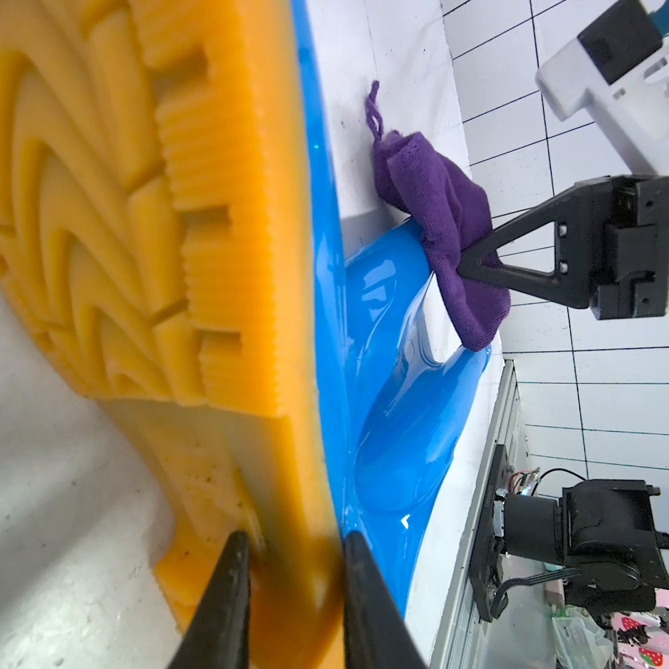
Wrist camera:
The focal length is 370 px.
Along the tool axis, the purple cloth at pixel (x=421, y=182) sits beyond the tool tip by 0.177 metres.
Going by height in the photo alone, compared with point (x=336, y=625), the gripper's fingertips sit higher.
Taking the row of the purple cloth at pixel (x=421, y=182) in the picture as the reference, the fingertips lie below it.
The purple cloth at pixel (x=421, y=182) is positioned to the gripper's right.
